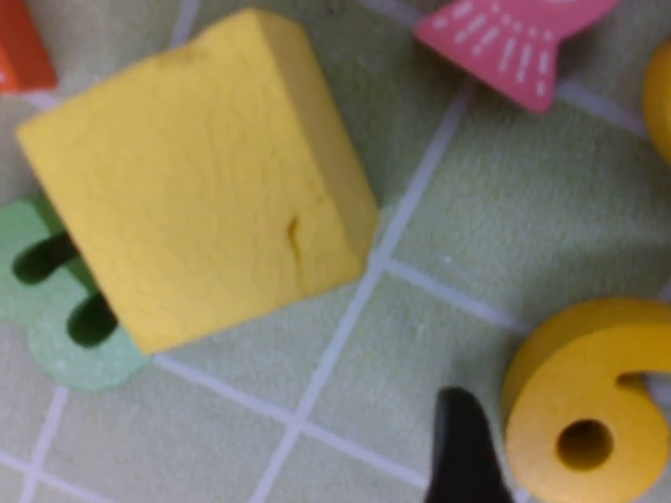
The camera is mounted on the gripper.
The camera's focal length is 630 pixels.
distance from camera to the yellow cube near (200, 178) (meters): 0.086
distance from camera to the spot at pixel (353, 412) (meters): 0.137
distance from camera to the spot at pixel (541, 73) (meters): 0.096
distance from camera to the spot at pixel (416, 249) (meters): 0.122
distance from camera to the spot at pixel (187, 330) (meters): 0.093
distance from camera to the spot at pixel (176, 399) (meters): 0.141
